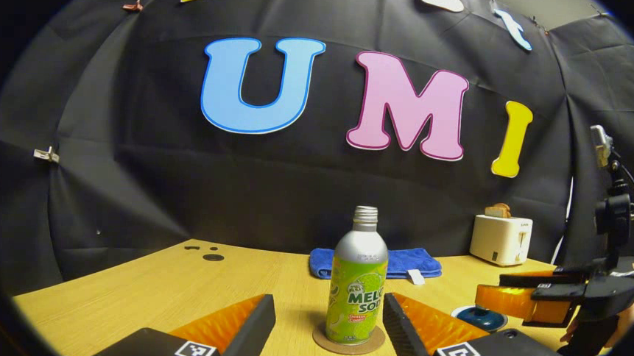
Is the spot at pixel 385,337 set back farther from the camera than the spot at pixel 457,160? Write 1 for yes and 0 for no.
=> 0
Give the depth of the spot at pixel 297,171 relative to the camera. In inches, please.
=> 23.1
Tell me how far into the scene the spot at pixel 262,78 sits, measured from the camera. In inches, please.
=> 21.8
